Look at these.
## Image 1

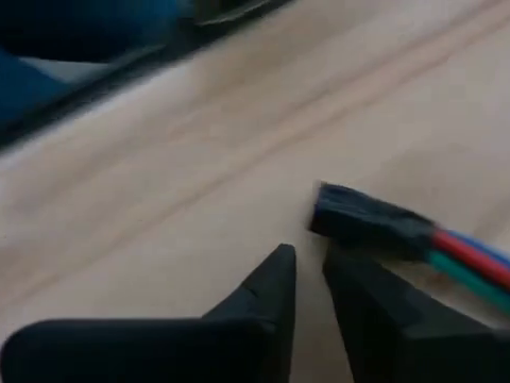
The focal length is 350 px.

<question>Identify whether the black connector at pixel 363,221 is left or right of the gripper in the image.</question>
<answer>right</answer>
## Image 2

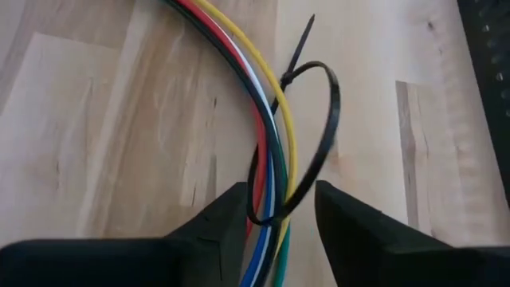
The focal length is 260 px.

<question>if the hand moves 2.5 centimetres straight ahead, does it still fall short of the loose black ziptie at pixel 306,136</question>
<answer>yep</answer>
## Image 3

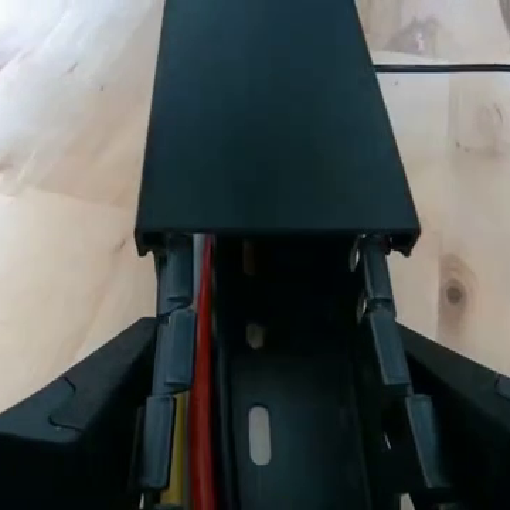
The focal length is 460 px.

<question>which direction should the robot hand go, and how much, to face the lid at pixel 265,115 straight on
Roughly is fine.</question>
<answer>left: 0 centimetres and up: 5 centimetres</answer>
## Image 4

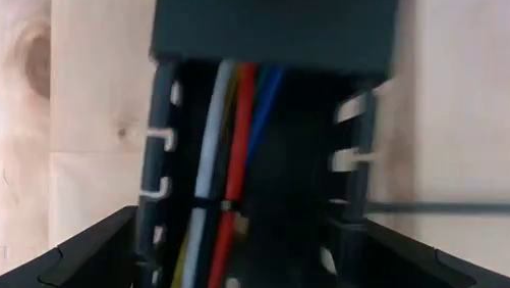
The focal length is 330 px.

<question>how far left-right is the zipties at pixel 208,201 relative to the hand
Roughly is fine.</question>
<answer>left: 1 centimetre</answer>
